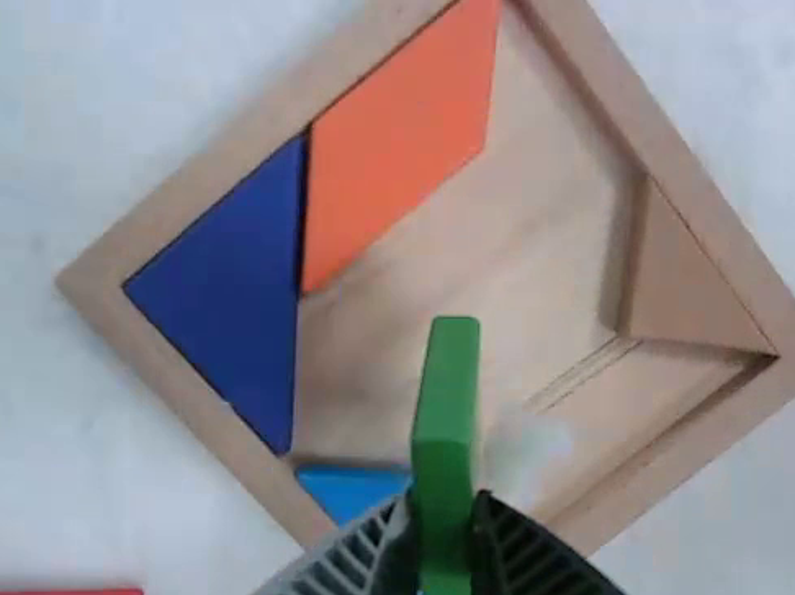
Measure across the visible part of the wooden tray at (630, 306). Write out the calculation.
Real span ≈ 12.4 cm
Opposite edges: (230, 470), (673, 128)
Span in pixels = √((673 - 230)² + (470 - 128)²) = 560 px
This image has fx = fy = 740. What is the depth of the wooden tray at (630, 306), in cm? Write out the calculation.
Depth = focal length × real span / span in pixels = 740 × 12.4 / 560 = 16.4 cm
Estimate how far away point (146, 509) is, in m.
0.173
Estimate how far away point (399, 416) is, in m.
0.171
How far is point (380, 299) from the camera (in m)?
0.166
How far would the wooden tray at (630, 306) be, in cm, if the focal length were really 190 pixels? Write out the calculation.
Depth = focal length × real span / span in pixels = 190 × 12.4 / 560 = 4.2 cm
